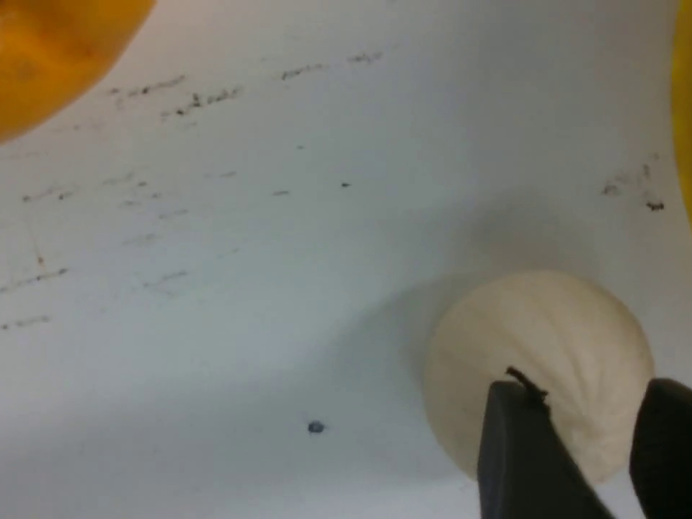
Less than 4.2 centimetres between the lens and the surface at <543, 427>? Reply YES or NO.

NO

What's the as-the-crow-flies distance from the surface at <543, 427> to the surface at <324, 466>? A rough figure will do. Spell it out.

Nine centimetres

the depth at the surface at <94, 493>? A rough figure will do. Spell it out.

Seventeen centimetres

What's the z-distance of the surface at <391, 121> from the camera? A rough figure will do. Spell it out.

Sixteen centimetres

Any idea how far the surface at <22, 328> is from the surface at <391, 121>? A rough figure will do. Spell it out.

Eleven centimetres

